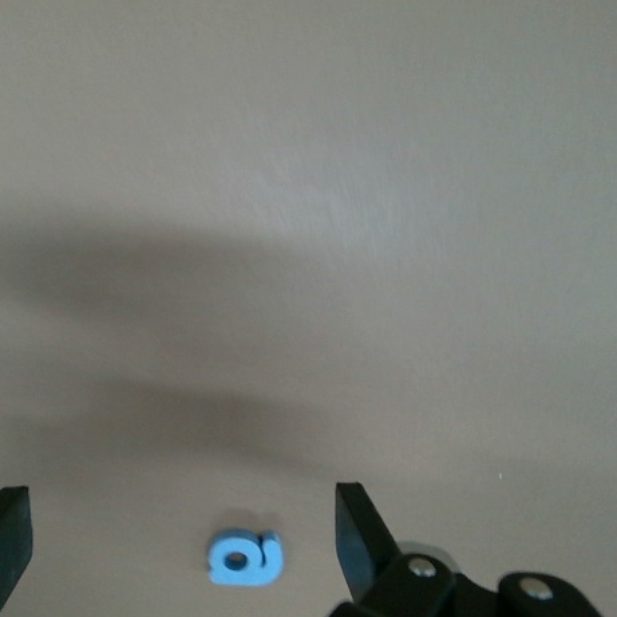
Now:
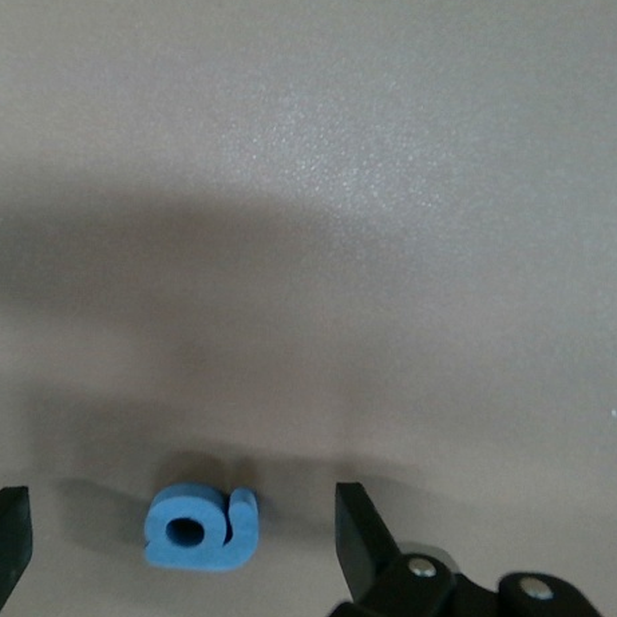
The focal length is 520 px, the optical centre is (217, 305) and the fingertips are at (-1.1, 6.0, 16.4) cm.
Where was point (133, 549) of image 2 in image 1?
[200, 573]
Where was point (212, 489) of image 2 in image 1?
[251, 533]
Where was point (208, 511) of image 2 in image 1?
[249, 547]
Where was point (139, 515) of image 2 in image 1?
[204, 551]
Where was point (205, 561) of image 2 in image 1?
[250, 578]
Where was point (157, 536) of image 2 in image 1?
[218, 564]
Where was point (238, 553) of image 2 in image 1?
[270, 572]
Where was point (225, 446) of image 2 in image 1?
[257, 506]
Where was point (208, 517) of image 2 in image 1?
[249, 550]
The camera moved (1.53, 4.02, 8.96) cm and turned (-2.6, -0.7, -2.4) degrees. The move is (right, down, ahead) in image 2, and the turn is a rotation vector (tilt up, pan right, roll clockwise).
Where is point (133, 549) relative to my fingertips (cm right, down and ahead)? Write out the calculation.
In image 1: (200, 573)
Lens distortion: small
Corrected for the turn = (200, 573) rotated by (2.6, 0.7, 2.4) degrees = (196, 543)
Parallax in x = 196 - 133 = 63 px
Pixels from centre = 196 - 217 = -21 px
Depth = (focal length * move right - pixels from centre * move ahead) / parallax = (520 * 1.53 - (-21) * 8.96) / 63 = (795.6 - (-188.16)) / 63 = 983.76 / 63 = 15.6 cm
Right of the camera = (x - centre x) * depth / focal length = (133 - 217) * 15.6 / 520 = -2.5 cm
Down from the camera = (y - centre y) * depth / focal length = (549 - 305) * 15.6 / 520 = 7.3 cm
Offset = (right, down, depth) - fingertips = (-2.5, 7.3, 15.6) - (-1.1, 6.0, 16.4) = (-1.4, 1.3, -0.8) cm
Between the fingers? maybe
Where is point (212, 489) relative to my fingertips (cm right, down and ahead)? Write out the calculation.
In image 1: (251, 533)
Lens distortion: small
Corrected for the turn = (251, 533) rotated by (2.6, 0.7, 2.4) degrees = (248, 507)
Parallax in x = 248 - 212 = 36 px
Pixels from centre = 248 - 217 = 31 px
Depth = (focal length * move right - pixels from centre * move ahead) / parallax = (520 * 1.53 - 31 * 8.96) / 36 = (795.6 - 277.76) / 36 = 517.84 / 36 = 14.4 cm
Right of the camera = (x - centre x) * depth / focal length = (212 - 217) * 14.4 / 520 = -0.1 cm
Down from the camera = (y - centre y) * depth / focal length = (489 - 305) * 14.4 / 520 = 5.1 cm
Offset = (right, down, depth) - fingertips = (-0.1, 5.1, 14.4) - (-1.1, 6.0, 16.4) = (1.0, -0.9, -2.0) cm
Between the fingers? maybe
